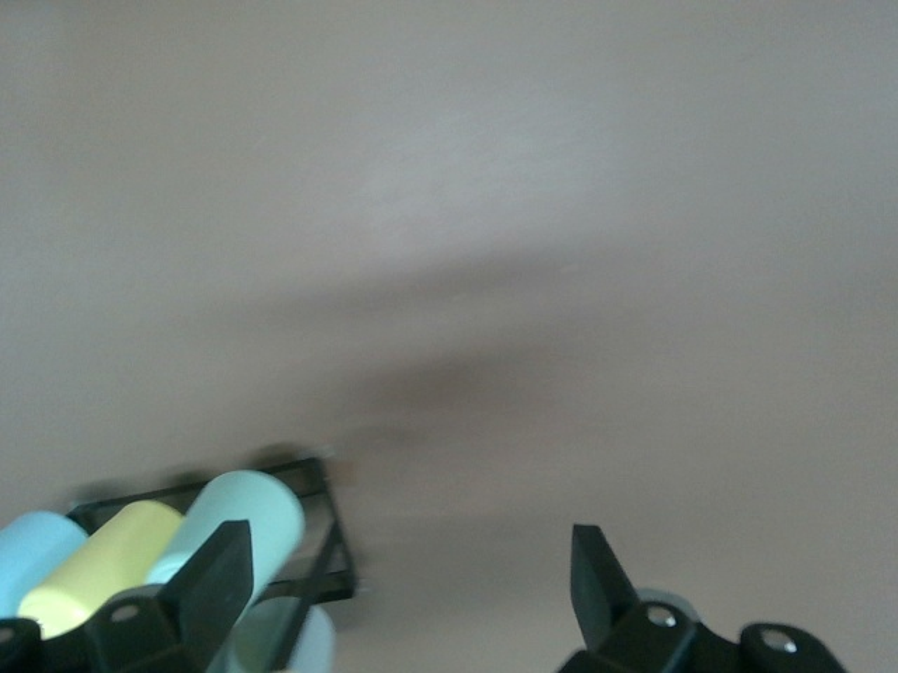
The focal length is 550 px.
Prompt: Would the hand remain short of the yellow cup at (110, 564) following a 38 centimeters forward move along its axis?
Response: no

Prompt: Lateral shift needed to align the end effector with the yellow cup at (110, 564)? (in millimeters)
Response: 201 millimeters to the left.

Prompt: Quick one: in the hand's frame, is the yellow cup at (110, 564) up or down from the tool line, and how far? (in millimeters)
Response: 100 millimeters down.

